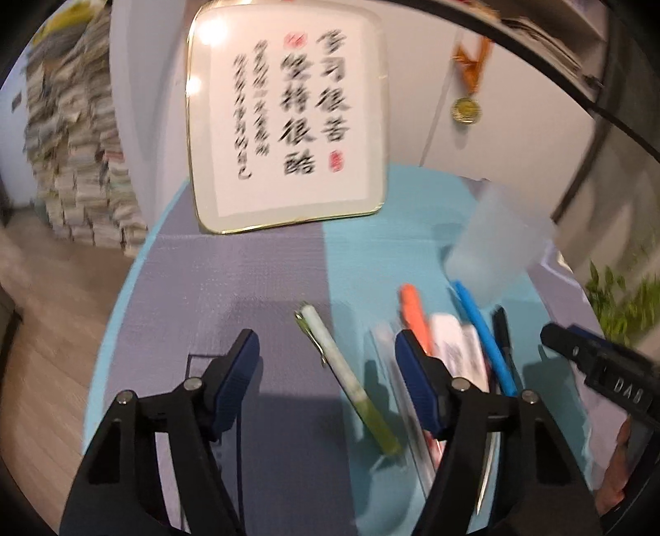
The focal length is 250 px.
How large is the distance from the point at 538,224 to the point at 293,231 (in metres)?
0.224

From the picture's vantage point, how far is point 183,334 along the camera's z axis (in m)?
0.153

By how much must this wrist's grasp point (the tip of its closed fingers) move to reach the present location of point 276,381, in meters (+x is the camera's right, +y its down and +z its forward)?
(-0.034, 0.035, 0.014)

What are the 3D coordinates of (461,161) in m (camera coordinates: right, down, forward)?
(0.324, -0.268, 0.525)

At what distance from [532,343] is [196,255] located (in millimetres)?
328

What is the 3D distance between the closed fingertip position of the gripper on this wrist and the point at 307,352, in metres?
0.040

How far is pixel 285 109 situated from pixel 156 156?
48.1 centimetres

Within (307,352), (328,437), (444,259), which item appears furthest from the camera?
(444,259)

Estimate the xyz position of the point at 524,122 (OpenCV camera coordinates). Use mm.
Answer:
(480, -365, 406)

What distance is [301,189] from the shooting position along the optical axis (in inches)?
8.95

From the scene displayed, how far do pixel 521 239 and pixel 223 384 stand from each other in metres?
0.195

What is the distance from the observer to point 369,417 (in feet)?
0.429

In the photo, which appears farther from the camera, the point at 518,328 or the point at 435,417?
the point at 518,328

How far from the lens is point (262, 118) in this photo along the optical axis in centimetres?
18.7

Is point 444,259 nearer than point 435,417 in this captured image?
No

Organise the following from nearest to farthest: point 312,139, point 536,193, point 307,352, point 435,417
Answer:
point 435,417, point 307,352, point 312,139, point 536,193

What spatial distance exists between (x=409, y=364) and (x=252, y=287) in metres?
0.133

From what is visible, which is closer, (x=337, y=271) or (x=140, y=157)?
(x=337, y=271)

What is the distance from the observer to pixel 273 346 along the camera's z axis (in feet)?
0.525

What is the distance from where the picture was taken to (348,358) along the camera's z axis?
162 millimetres

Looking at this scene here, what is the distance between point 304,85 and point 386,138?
0.101 metres

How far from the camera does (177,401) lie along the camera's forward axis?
0.206 ft

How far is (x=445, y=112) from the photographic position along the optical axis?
0.441 meters

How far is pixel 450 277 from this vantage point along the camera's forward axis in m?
0.219

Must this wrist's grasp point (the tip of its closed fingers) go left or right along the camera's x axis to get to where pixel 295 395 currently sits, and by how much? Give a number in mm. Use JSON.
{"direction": "left", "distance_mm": 21}

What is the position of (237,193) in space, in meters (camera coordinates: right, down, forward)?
(-0.083, -0.067, 0.208)

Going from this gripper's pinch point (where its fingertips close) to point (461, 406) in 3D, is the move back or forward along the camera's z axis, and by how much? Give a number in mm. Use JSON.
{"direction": "back", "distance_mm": 68}
